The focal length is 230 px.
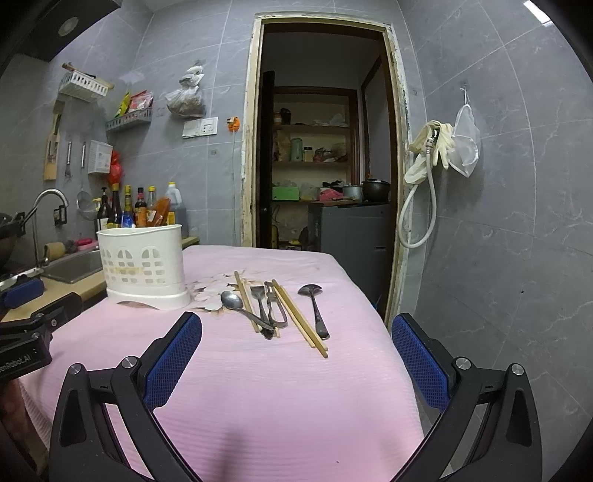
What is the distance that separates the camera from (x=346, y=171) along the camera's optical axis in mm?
2175

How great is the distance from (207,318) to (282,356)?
13.4 centimetres

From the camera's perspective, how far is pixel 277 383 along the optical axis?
0.615ft

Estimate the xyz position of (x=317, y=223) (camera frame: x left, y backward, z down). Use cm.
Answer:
(-14.6, -140.1, -14.8)

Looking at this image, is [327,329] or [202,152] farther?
[202,152]

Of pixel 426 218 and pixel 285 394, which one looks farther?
pixel 426 218

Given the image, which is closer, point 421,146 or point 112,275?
point 112,275

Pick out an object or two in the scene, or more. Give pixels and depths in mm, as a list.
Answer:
- chopstick (247, 300): 364 mm
- ladle-shaped spoon (315, 303): 340 mm

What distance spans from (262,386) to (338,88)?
2.48 m

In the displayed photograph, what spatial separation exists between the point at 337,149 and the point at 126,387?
239.1 centimetres

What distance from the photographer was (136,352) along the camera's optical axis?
19.8cm

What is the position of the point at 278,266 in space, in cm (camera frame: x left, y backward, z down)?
(3.9, -55.8, 4.5)

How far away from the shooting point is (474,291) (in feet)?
1.91

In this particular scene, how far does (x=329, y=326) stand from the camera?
0.29 m

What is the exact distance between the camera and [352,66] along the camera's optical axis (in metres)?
1.62

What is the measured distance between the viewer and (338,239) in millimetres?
1336

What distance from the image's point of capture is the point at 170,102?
74.3 cm

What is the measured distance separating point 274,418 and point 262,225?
5.364ft
